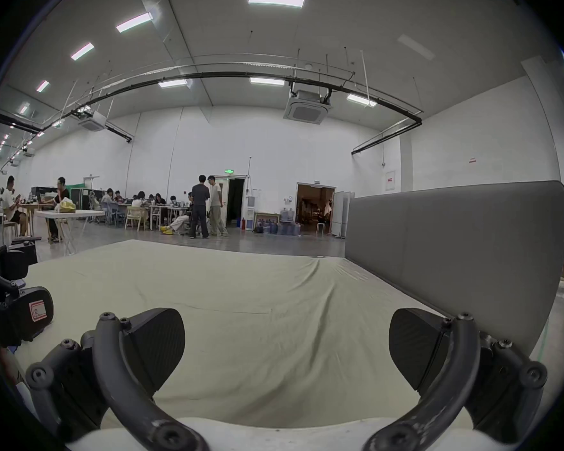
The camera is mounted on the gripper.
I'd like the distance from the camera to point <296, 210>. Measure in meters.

7.317

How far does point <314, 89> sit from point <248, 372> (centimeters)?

700.4

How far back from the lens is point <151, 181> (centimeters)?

641.1

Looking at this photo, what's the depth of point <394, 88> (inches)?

158.3

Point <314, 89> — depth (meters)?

5.056

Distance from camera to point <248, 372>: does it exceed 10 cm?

yes

